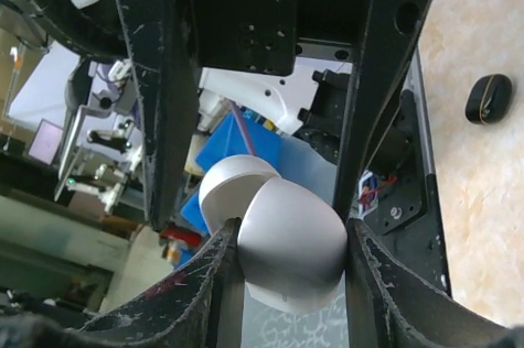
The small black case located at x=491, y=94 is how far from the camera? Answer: 47.0 cm
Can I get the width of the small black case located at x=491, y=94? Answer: 3.9 cm
